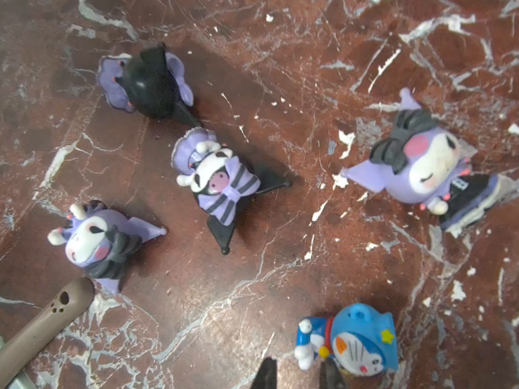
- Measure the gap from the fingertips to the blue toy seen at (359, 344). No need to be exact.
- around 3 centimetres
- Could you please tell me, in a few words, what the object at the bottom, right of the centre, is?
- A blue cat-like toy figurine
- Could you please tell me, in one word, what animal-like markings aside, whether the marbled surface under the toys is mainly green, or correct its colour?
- Reddish-brown
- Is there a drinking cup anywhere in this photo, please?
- No, there isn't one.
